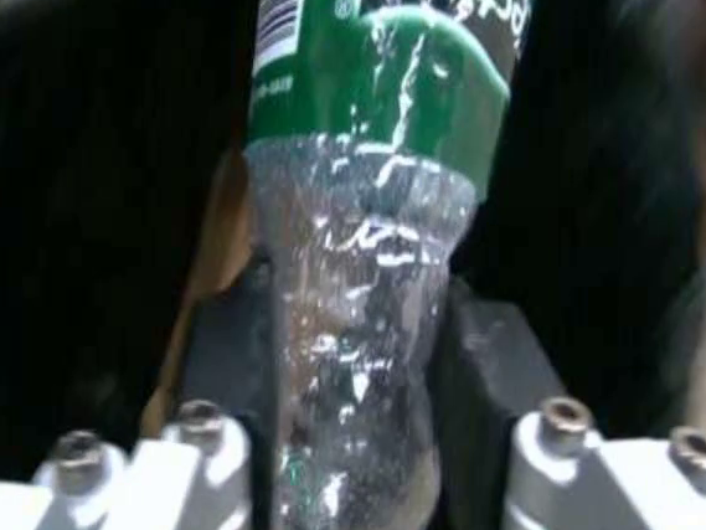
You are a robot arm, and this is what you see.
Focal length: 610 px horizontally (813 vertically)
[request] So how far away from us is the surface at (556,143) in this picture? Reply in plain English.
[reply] The z-distance from the camera to the surface at (556,143) is 19.1 centimeters.
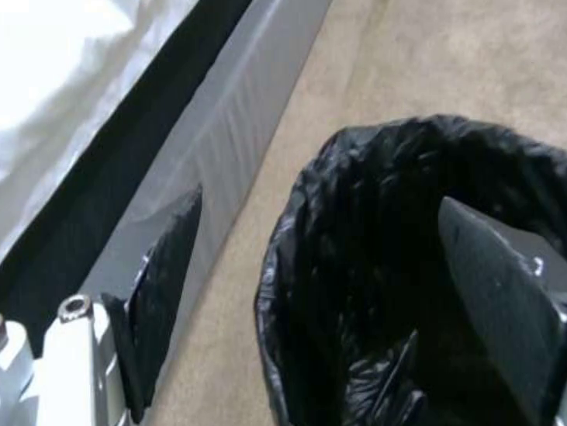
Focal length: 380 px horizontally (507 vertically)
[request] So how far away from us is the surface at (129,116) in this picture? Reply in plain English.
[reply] The z-distance from the camera to the surface at (129,116) is 44.8 centimeters.
